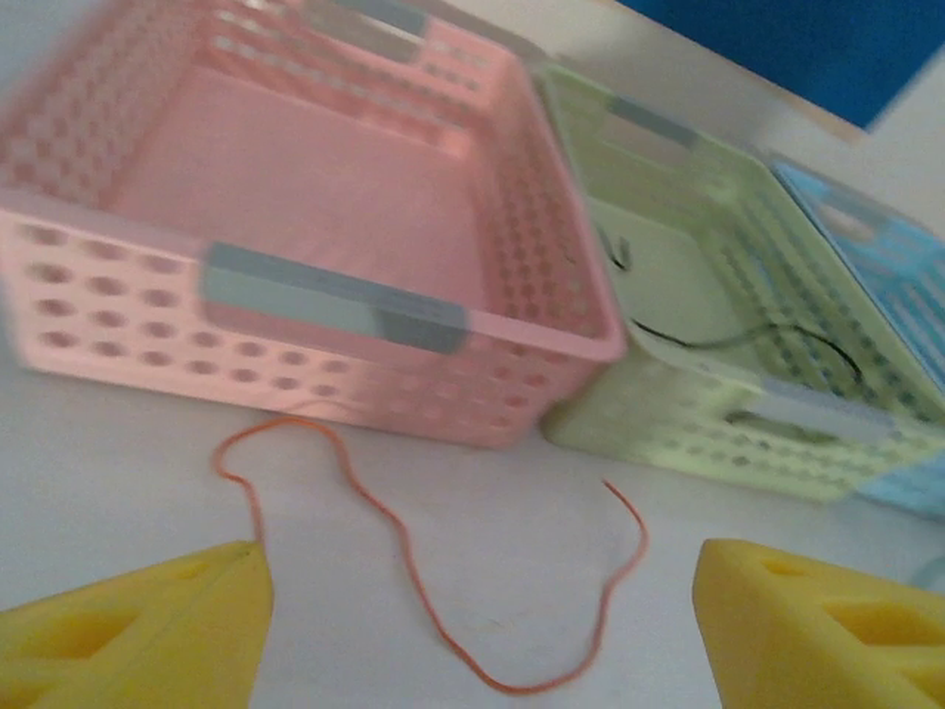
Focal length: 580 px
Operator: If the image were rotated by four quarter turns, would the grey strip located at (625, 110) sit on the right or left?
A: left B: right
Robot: B
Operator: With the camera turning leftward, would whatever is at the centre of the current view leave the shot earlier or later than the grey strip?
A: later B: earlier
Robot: A
